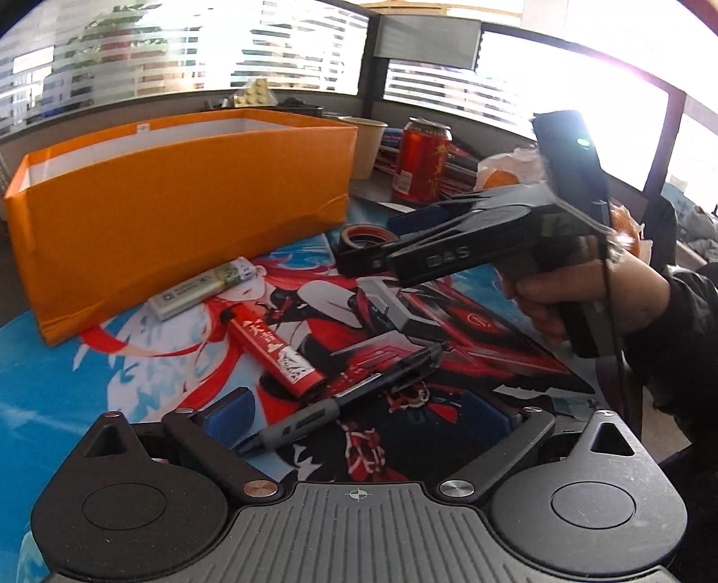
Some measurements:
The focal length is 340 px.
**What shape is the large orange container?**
It is a rectangular box with an open top.

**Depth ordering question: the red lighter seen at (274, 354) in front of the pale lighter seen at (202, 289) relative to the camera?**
Yes

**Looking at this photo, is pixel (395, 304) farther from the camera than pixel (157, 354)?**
Yes

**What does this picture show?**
A gripper's view of a desk with a colourful illustrated mat and various small items on it, while a person's hand holds a black device at the right.

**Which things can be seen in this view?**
There is an orange box, a pen, a red stick-like item, a pale stick-like item, a roll of tape, a paper cup, a red can and a hand holding a black device.

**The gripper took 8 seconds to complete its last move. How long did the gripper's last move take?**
8 seconds

